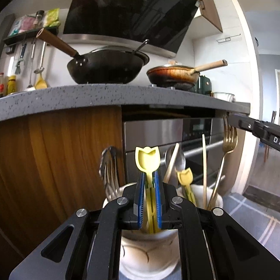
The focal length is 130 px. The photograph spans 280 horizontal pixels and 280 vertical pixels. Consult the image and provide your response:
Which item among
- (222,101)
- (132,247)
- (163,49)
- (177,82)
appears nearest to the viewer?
(132,247)

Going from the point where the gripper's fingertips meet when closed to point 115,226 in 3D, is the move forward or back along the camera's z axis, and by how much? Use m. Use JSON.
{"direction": "back", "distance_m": 0.071}

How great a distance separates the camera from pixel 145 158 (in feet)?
0.448

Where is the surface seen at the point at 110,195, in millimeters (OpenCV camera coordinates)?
(-30, 55, 121)

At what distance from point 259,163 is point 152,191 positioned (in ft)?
7.848

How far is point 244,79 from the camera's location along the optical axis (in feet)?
2.464

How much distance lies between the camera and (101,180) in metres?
0.309

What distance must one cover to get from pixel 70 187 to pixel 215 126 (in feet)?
1.975

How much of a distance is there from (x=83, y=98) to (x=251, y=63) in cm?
119.7

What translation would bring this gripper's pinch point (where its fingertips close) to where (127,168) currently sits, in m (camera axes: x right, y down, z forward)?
(-0.042, 0.036, 0.212)

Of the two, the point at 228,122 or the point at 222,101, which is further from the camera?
the point at 222,101

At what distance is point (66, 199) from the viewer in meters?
0.268

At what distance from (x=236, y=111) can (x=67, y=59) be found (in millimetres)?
1055

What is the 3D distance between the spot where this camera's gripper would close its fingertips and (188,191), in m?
0.101

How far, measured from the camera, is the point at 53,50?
0.556m

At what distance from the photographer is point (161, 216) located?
7.1cm

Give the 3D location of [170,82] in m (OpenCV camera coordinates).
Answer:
(0.158, -0.305, 0.645)

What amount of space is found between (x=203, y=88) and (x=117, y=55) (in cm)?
86.0

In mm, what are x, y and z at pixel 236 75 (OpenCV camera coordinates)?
(803, -561, 806)

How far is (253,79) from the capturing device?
26.40 inches

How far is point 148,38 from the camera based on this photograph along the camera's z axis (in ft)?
2.503

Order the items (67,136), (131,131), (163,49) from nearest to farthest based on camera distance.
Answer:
(67,136)
(131,131)
(163,49)

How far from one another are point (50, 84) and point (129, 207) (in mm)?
845

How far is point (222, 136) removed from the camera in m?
0.588

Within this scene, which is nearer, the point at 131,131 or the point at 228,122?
the point at 228,122

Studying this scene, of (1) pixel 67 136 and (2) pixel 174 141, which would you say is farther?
(2) pixel 174 141

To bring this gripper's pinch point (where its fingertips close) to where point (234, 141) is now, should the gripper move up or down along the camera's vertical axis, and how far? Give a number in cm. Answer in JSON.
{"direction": "up", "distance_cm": 3.6}
